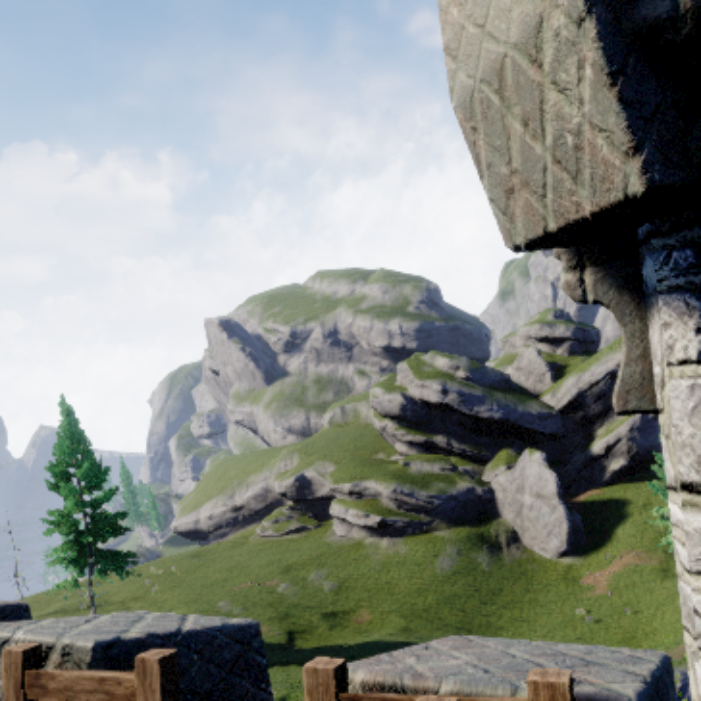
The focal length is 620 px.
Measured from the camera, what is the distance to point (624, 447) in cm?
5367

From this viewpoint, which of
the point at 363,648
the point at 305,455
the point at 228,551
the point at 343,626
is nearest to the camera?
the point at 363,648

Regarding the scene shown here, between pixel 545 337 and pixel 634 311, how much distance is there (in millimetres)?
65933

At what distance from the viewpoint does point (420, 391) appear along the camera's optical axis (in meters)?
58.2

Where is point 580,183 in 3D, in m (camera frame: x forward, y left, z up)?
(2.12, -0.80, 0.56)

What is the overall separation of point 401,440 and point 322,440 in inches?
486

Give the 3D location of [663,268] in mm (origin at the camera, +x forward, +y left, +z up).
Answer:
(2351, -1229, 308)

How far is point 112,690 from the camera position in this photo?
3002 mm

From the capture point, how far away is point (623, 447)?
177 feet

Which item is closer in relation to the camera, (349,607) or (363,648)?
(363,648)

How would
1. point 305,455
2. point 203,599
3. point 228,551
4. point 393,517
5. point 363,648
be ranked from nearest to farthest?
point 363,648 → point 203,599 → point 393,517 → point 228,551 → point 305,455

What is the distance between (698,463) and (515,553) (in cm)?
5181

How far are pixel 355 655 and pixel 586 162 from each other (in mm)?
36456

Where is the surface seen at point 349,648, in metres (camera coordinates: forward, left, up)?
(35.36, -0.05, -17.92)

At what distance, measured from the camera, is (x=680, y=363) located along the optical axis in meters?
2.32

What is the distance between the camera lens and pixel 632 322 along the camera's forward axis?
273 centimetres

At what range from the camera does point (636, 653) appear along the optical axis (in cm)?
313

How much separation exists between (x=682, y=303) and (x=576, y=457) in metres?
58.8

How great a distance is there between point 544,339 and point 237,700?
2572 inches

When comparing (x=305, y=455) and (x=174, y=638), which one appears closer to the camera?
(x=174, y=638)

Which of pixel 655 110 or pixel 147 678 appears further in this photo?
pixel 147 678

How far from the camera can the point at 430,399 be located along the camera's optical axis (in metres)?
57.6

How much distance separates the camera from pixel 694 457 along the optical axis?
2.30 metres
